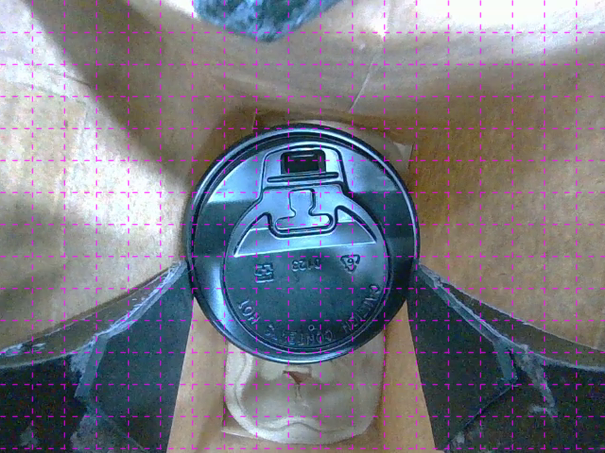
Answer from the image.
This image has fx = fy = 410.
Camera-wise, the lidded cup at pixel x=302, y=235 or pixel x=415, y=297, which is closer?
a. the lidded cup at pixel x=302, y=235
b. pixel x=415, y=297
b
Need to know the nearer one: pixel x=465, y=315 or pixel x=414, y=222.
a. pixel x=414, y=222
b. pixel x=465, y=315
b
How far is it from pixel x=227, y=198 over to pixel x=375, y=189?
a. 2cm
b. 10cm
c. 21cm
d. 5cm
d
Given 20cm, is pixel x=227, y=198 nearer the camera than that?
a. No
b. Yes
b
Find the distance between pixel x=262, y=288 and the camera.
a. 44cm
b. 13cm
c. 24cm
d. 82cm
b
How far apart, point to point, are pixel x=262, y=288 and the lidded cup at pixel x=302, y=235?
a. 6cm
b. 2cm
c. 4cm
b
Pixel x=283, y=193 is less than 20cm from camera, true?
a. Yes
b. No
a
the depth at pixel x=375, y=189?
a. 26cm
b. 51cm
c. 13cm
c
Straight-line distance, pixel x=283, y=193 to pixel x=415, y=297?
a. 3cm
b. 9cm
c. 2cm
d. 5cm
d
